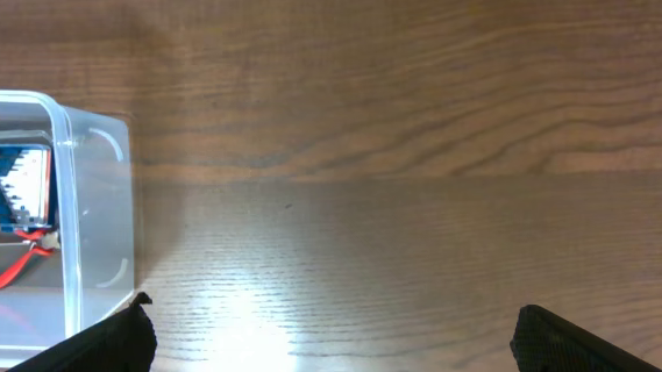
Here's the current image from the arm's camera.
Operator: gripper to the container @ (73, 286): go left or go right?
Robot: left
Operator: How deep is the container relative to the fingertips, in the gripper's pointing direction?
Robot: 5.0 inches
